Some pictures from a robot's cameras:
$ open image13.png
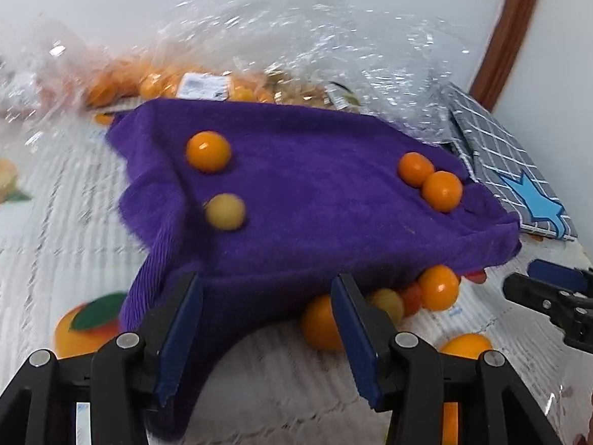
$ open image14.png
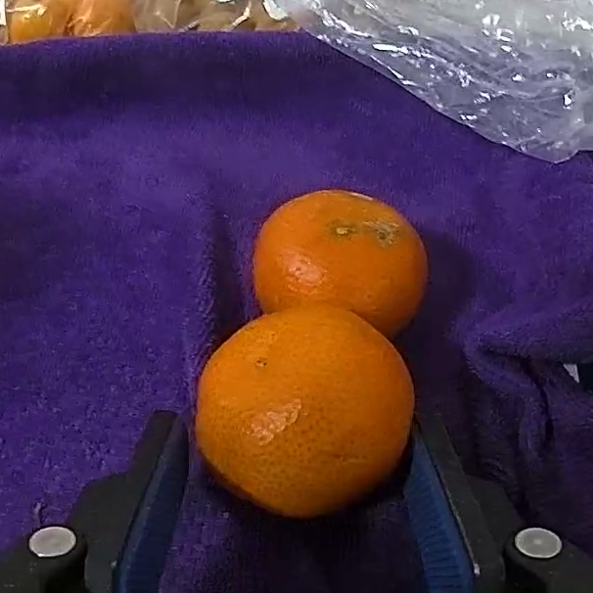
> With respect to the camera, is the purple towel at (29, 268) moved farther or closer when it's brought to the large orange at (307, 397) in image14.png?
Closer.
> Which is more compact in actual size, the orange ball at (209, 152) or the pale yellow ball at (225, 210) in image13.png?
The pale yellow ball.
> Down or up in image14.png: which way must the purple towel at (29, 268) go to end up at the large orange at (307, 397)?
Down.
